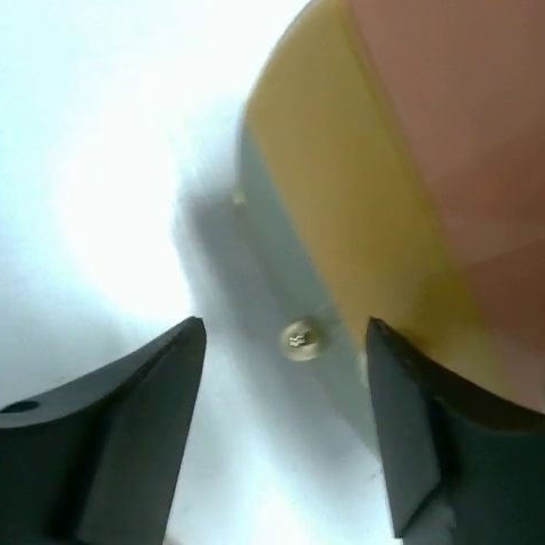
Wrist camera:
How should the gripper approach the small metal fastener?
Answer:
Line up carefully and move in slowly, keeping the fingers from bumping the yellow and reddish-brown object beside it.
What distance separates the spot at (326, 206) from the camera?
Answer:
6.0 inches.
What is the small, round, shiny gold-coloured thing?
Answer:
A screw or rivet head
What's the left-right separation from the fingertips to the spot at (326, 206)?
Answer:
0.5 inches right.
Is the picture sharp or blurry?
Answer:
Rather blurry
